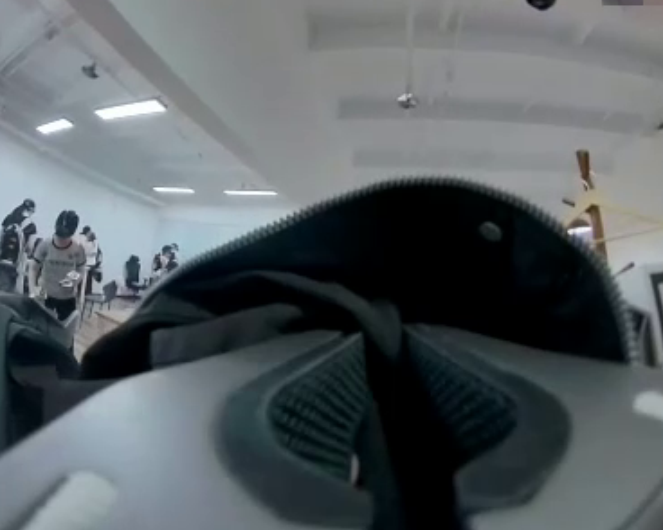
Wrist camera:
Operator: is the point at (521, 103) closer than 6 meters to the camera
A) No
B) Yes
Robot: B) Yes
Operator: How much distance separates the camera from the point at (399, 53)?
A) 2.13 meters
B) 1.50 meters
Robot: A) 2.13 meters
Operator: Does the gap between the lens and the point at (339, 53) exceed 1 meter?
A) Yes
B) No
Robot: A) Yes
Operator: Camera distance of the point at (577, 44)?
A) 1.42 meters
B) 0.74 meters
Robot: A) 1.42 meters
Operator: does the point at (501, 175) exceed 3 meters in distance from the camera
A) Yes
B) No
Robot: A) Yes
Operator: depth of the point at (431, 74)
A) 2.46 meters
B) 1.13 meters
Robot: A) 2.46 meters
